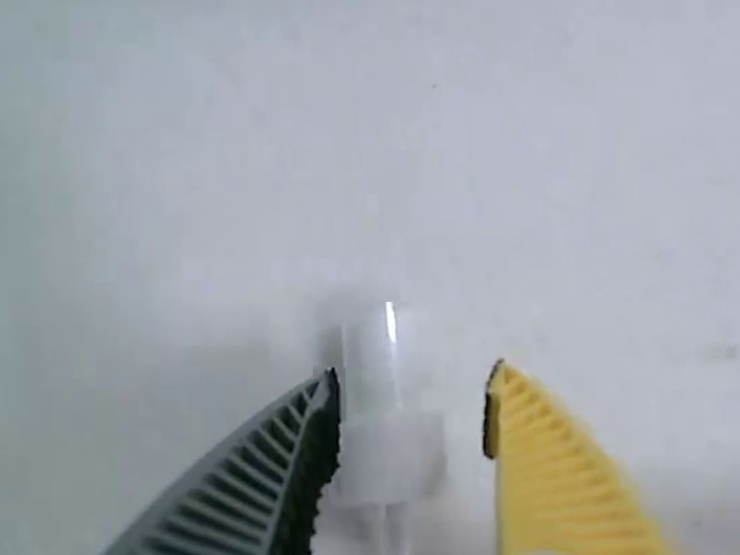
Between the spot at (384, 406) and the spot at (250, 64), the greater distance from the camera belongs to the spot at (250, 64).
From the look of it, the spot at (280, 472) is 99 mm from the camera.
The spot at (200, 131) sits 158 mm from the camera.
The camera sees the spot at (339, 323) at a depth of 148 mm.
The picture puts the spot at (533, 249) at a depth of 150 mm.
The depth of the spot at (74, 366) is 147 mm.
